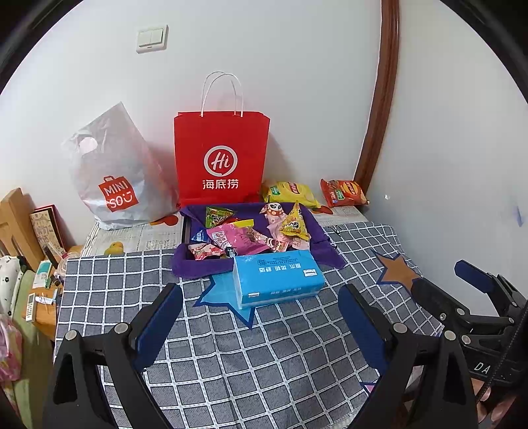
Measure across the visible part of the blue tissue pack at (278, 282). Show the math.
Actual size ≈ 9.2 cm
Edge pixels: (274, 253), (282, 301)
Size in pixels = √((282 - 274)² + (301 - 253)²) = 49 px
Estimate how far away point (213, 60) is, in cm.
40.8
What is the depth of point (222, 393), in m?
0.221
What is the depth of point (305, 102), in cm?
55.8
